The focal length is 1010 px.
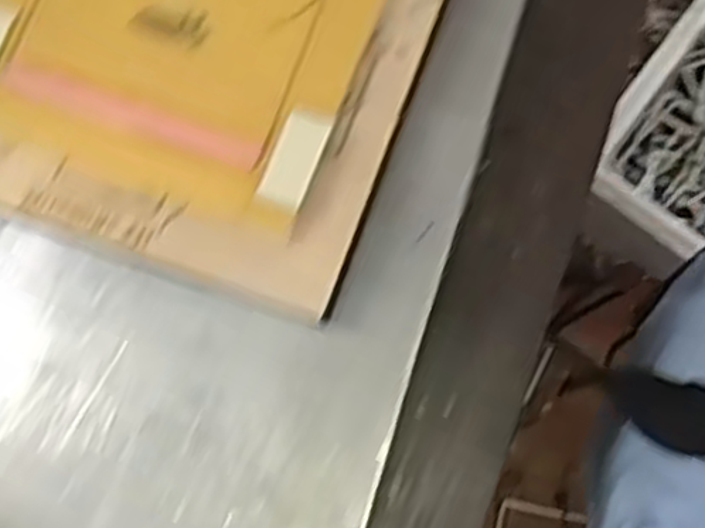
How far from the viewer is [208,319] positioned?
379 millimetres

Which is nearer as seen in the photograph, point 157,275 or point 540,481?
point 157,275

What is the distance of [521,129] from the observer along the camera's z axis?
415mm

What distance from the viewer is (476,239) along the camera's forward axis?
398 mm

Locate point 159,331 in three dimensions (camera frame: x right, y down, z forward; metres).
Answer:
(-0.070, 0.025, 0.378)

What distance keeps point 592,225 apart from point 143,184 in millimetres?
993

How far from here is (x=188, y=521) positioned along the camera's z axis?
36.6 centimetres

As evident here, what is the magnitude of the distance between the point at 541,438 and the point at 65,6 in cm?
97.6

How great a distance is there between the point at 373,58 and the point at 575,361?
0.941 meters

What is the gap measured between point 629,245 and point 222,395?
0.974 meters

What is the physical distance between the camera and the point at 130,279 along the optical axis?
38.1cm

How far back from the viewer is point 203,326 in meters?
0.379

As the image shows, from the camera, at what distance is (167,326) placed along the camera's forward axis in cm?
37.8

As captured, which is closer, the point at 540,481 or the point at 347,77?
the point at 347,77

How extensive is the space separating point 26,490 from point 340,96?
177 mm

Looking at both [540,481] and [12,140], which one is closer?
[12,140]

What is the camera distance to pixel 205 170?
36.5 centimetres

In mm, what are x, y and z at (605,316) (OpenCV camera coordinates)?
(318, 66, 1249)

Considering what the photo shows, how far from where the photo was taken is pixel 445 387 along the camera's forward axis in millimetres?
395

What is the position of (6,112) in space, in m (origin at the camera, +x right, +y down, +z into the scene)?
(-0.123, -0.054, 0.372)

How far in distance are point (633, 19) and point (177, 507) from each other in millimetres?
268
